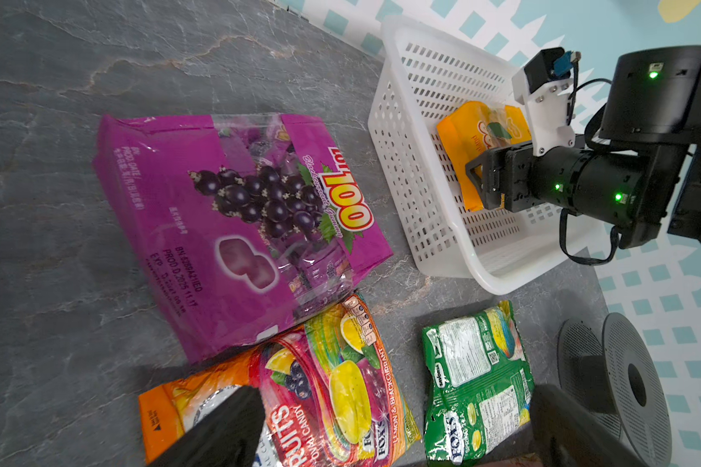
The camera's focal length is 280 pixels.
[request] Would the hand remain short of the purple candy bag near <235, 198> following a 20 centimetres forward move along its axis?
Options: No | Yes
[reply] No
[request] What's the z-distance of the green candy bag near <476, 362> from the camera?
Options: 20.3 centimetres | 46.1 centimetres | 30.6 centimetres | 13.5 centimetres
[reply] 30.6 centimetres
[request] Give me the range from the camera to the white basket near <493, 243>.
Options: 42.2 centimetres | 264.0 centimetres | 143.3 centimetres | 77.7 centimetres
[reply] 42.2 centimetres
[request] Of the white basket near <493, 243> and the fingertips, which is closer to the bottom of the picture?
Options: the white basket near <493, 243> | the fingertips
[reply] the fingertips
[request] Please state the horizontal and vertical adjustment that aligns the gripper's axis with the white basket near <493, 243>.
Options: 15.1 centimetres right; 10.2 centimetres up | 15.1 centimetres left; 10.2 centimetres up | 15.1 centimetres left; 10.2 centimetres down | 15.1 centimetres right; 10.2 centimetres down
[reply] 15.1 centimetres right; 10.2 centimetres down
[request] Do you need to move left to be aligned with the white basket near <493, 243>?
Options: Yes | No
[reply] No
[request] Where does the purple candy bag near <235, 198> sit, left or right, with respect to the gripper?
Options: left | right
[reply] left
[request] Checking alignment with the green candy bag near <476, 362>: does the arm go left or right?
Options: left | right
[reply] right
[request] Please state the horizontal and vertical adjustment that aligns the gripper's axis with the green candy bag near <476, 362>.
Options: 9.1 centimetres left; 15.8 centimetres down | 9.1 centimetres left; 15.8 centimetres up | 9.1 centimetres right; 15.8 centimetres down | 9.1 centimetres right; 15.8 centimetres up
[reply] 9.1 centimetres right; 15.8 centimetres down
